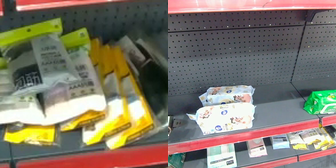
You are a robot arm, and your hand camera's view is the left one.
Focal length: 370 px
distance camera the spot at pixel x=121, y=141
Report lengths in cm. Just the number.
73.4
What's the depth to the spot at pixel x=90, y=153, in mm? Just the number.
734
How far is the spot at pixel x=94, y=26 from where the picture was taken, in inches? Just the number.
34.2
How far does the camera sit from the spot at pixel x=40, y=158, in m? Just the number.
0.714
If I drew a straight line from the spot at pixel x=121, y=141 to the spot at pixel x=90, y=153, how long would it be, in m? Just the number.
0.062
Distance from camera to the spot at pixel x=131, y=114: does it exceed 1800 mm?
no
